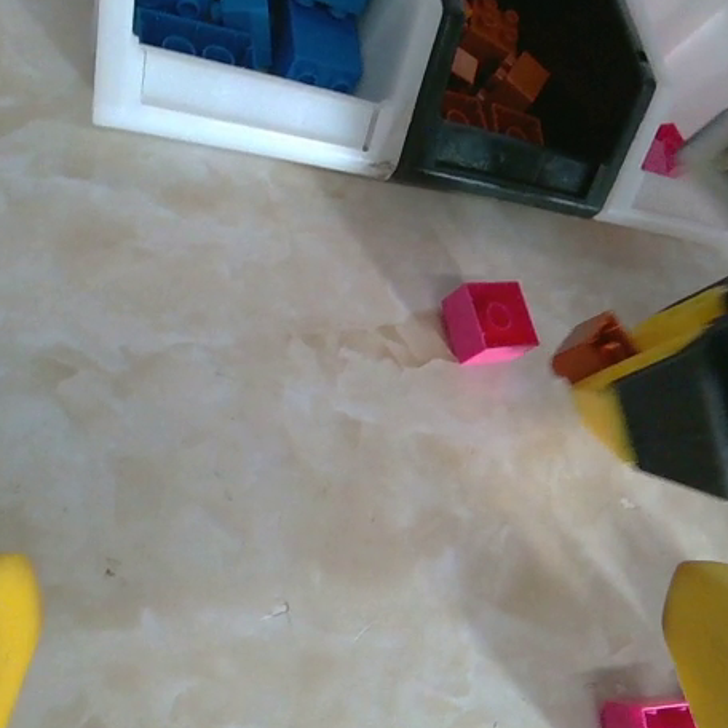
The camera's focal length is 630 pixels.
**Lateral offset direction of the blue lego at column 160, row 29 relative to the TCP: left or right?**
Left.

**Going 9 centimeters along the direction the fingers point: short of the blue lego at column 160, row 29 still? Yes or no?**
Yes.

**In the wrist image, what vertical offset does the blue lego at column 160, row 29 have from the end effector's pointing axis? (Unit: cm)**
Up 8 centimeters.

